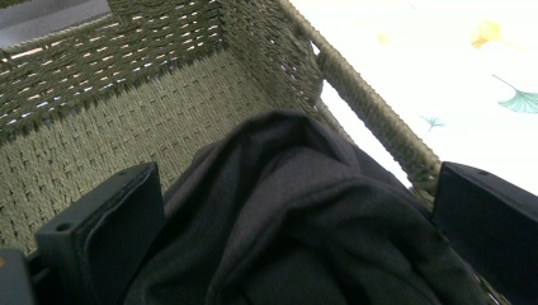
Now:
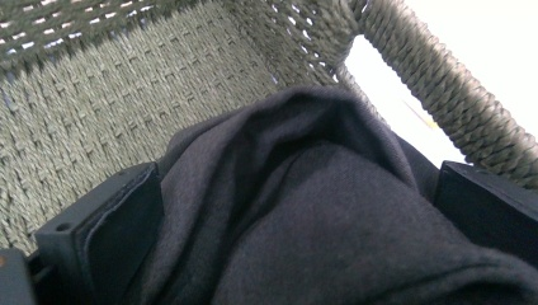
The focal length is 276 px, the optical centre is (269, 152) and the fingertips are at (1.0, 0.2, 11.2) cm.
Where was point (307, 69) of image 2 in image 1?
[296, 102]
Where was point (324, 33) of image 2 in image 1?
[303, 77]
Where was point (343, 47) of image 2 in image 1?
[316, 87]
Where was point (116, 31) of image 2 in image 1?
[151, 76]
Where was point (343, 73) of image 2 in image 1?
[319, 104]
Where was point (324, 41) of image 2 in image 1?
[304, 82]
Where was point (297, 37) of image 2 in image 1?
[287, 79]
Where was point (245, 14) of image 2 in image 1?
[250, 61]
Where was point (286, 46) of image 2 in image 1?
[280, 85]
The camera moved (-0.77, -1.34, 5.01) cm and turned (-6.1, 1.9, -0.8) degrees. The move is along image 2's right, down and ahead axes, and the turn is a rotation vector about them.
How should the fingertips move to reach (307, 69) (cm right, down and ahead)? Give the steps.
Same point in image 1: (296, 102)
Lens distortion: small
With the camera's turn undone = (296, 102) rotated by (6.1, -1.9, 0.8) degrees = (288, 71)
Disparity in x = 288 − 307 = -19 px
Pixels from centre = 288 − 269 = 19 px
Depth = (focal length × move right − pixels from centre × move ahead) ÷ disparity = (276 × (-0.77) − 19 × 5.01) ÷ (-19) = (-212.52 − 95.19) ÷ (-19) = -307.71 ÷ (-19) = 16.2 cm
Right of the camera = (x − centre x) × depth ÷ focal length = (307 − 269) × 16.2 ÷ 276 = 2.2 cm
Down from the camera = (y − centre y) × depth ÷ focal length = (69 − 152) × 16.2 ÷ 276 = -4.9 cm
From the fingertips = (right, down, depth) − fingertips = (2.2, -4.9, 16.2) − (1.0, 0.2, 11.2) = (1.2, -5.1, 5.0) cm
Between the fingers? no
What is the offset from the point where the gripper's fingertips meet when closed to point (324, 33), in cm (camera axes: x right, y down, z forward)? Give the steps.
Same point in image 1: (303, 77)
Lens distortion: small
With the camera's turn undone = (303, 77) rotated by (6.1, -1.9, 0.8) degrees = (296, 45)
Disparity in x = 296 − 324 = -28 px
Pixels from centre = 296 − 269 = 27 px
Depth = (focal length × move right − pixels from centre × move ahead) ÷ disparity = (276 × (-0.77) − 27 × 5.01) ÷ (-28) = (-212.52 − 135.27) ÷ (-28) = -347.79 ÷ (-28) = 12.4 cm
Right of the camera = (x − centre x) × depth ÷ focal length = (324 − 269) × 12.4 ÷ 276 = 2.5 cm
Down from the camera = (y − centre y) × depth ÷ focal length = (33 − 152) × 12.4 ÷ 276 = -5.3 cm
From the fingertips = (right, down, depth) − fingertips = (2.5, -5.3, 12.4) − (1.0, 0.2, 11.2) = (1.5, -5.5, 1.2) cm
Between the fingers? no
